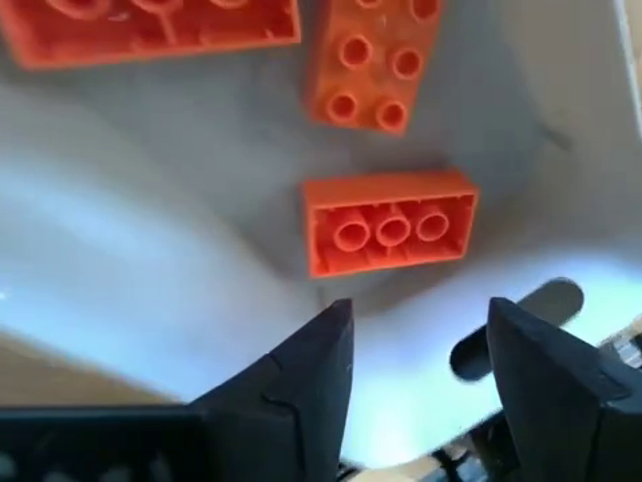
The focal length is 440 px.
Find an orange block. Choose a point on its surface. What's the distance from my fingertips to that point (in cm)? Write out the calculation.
Where the fingertips would meet: at (427, 317), depth ~ 10.9 cm
Orange block: at (385, 220), depth ~ 15.9 cm
Ahead = object depth - fingertip depth = 15.9 - 10.9 = 5.0 cm
Right of the fingertips ~ -1.0 cm
Down from the fingertips ~ -2.7 cm
Straight-line distance = sqrt(ahead**2 + right**2 + down**2) = sqrt(5.0**2 + (-1.0)**2 + (-2.7)**2) = 5.8 cm
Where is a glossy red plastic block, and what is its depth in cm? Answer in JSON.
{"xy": [62, 34], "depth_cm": 9.9}
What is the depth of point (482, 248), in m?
0.20
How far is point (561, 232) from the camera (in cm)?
18.1
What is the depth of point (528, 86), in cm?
17.1
